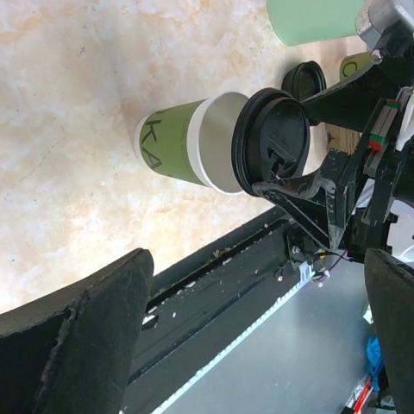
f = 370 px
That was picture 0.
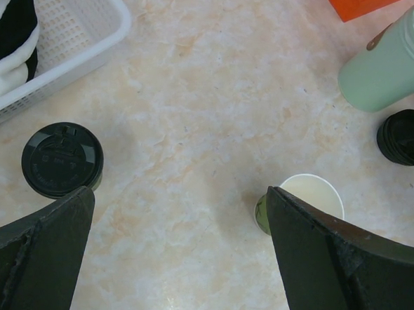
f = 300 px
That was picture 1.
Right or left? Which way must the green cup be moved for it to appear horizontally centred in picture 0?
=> left
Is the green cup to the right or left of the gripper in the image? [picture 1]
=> right
